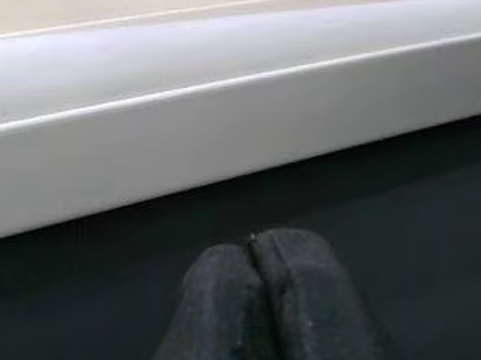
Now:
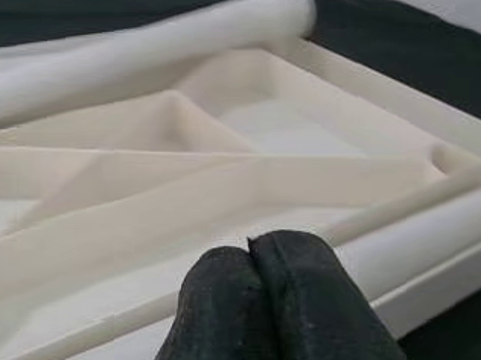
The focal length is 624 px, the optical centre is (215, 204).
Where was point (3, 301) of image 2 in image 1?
[74, 14]
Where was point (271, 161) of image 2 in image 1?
out of view
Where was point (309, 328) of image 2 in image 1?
on the gripper
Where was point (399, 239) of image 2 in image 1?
out of view
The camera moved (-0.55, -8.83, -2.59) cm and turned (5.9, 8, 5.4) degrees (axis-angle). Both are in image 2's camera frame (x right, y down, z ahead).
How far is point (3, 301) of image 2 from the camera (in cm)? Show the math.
In image 1: (74, 14)
Lens distortion: small
With the camera's turn undone = (74, 14) rotated by (-5.9, -8, -5.4) degrees = (-31, 94)
Shift in y = 94 - 301 = -207 px
Pixels from centre = 94 - 204 = -110 px
Depth = (focal length · move down - pixels from centre · move ahead) / shift = (624 · (-8.83) - (-110) · (-2.59)) / (-207) = (-5509.92 - 284.9) / (-207) = -5794.82 / (-207) = 28.0 cm
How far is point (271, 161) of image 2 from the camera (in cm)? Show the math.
In image 1: out of view, so can't triangulate
Depth ≈ 36.5 cm
